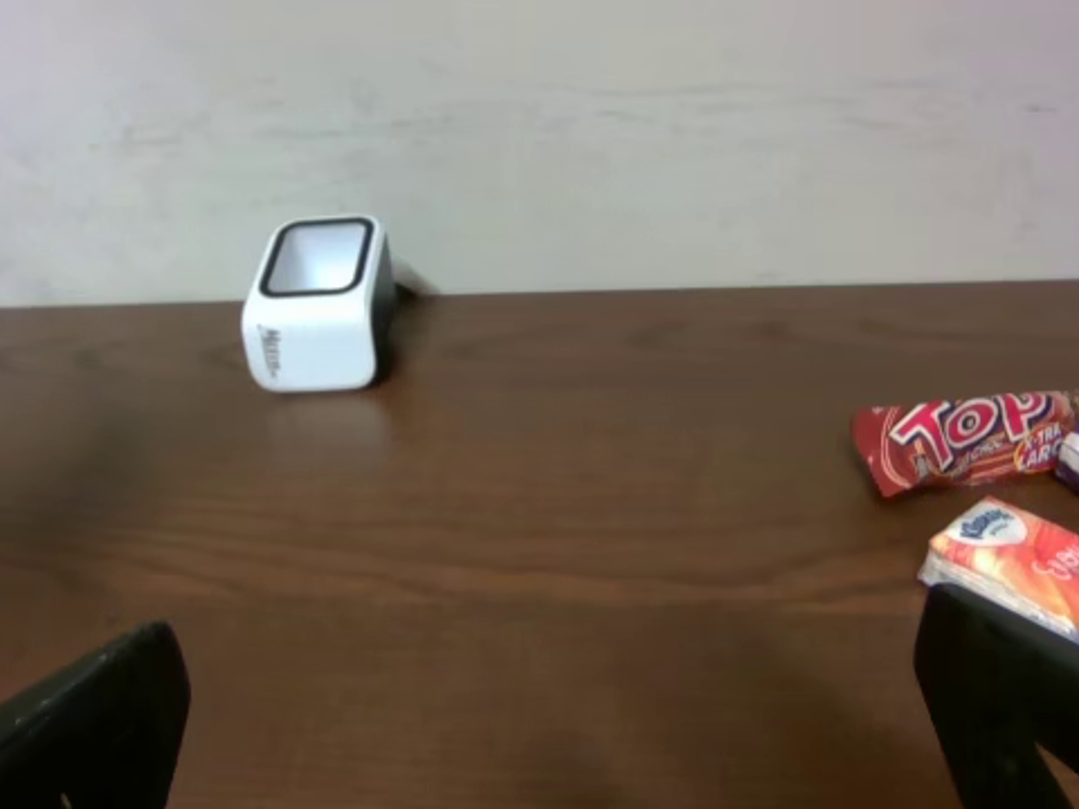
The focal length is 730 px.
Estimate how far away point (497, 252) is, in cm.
59.4
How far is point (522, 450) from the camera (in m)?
0.43
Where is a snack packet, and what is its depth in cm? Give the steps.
Pixel: (963, 441)
Endpoints: (861, 453), (1069, 430)
Span in the image = √((1069 - 861)² + (453 - 430)²) = 209 px
True span ≈ 10.3 cm
Depth = focal length · true span / span in the image = 730 · 10.3 / 209 = 36.0 cm
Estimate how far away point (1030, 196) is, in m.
0.54
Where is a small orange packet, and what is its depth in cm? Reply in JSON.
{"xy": [1008, 553], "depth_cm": 28.5}
